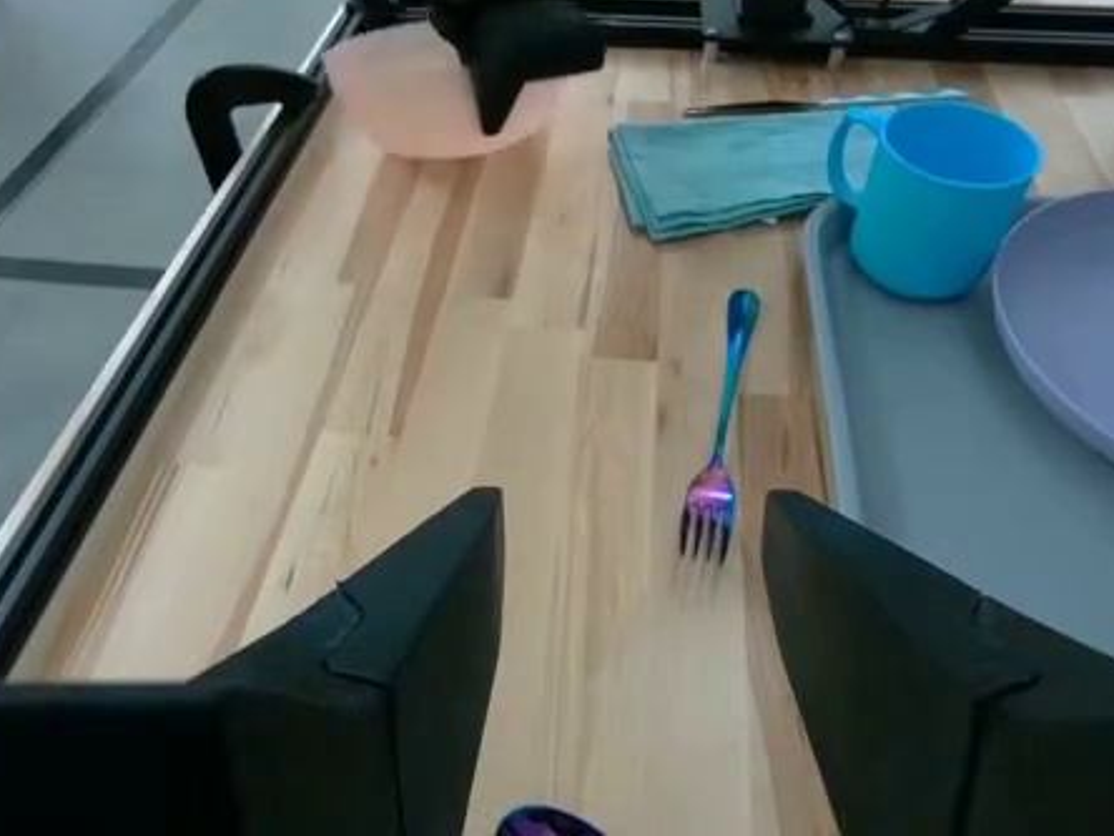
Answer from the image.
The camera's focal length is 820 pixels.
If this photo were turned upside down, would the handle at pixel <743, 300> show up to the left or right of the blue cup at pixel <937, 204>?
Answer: right
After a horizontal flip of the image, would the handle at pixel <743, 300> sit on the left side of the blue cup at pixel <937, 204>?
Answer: no
